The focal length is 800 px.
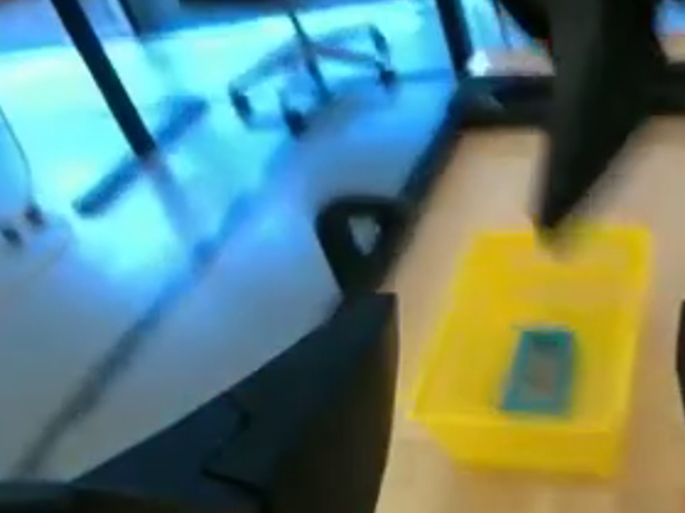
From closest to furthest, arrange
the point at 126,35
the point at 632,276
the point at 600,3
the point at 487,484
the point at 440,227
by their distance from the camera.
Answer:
the point at 600,3 → the point at 487,484 → the point at 632,276 → the point at 440,227 → the point at 126,35

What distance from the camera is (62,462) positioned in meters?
1.893

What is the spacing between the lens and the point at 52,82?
4.146 m

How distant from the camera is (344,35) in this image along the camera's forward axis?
336.2 centimetres

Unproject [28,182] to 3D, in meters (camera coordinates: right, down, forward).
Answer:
(-1.188, -0.291, 3.244)

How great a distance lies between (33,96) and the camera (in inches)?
160.16

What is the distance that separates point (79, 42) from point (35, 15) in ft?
4.968

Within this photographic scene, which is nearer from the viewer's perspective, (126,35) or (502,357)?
(502,357)

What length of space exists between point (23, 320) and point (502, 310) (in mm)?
2176

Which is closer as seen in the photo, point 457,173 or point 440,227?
point 440,227

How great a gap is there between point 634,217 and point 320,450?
1.737 feet

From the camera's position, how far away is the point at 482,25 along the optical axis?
2418 mm

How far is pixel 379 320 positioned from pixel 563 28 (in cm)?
13.8

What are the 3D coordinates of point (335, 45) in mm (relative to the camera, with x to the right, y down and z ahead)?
(-22, -848, 3177)

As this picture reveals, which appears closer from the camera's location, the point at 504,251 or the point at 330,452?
the point at 330,452

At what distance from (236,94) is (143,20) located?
109.0cm

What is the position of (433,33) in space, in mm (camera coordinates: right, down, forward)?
(376, -914, 3179)

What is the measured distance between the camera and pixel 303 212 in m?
2.430

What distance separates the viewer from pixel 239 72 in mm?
3471

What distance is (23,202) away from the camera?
3.105 meters

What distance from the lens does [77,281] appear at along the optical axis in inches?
99.36

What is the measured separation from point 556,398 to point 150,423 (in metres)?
1.582

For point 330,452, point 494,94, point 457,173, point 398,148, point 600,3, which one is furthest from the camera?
point 398,148
